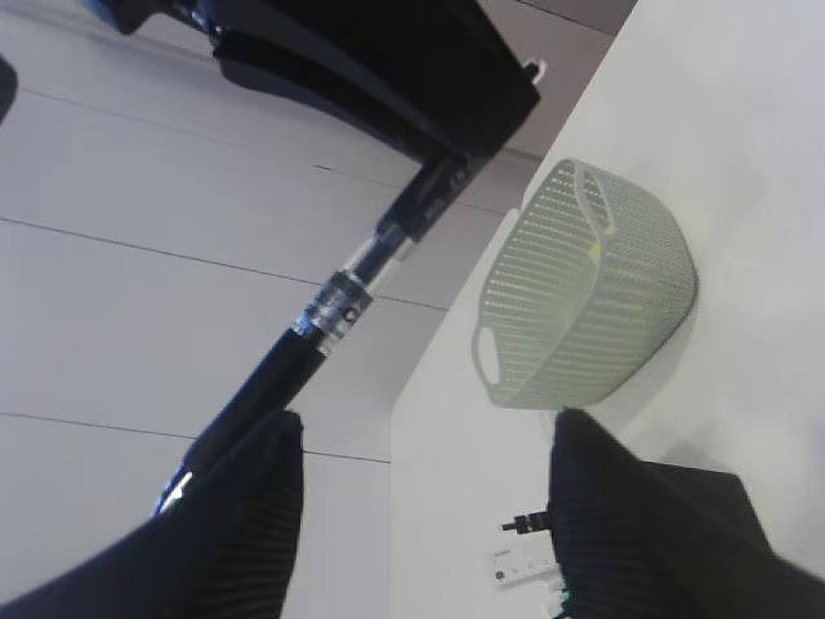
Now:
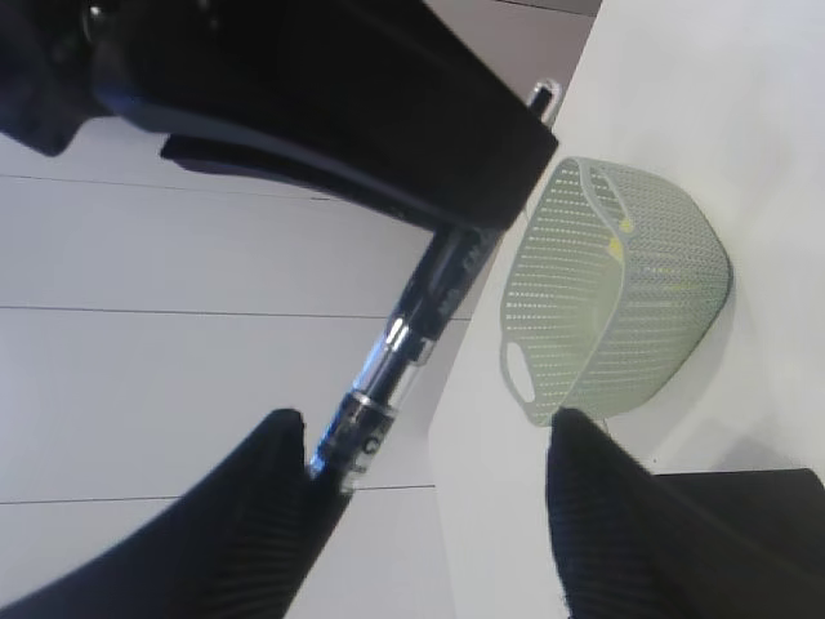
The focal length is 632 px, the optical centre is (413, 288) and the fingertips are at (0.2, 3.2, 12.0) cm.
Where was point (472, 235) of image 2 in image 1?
[460, 159]
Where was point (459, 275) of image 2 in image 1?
[445, 190]
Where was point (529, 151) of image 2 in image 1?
[516, 102]
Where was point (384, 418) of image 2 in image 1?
[365, 295]
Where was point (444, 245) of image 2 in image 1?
[433, 171]
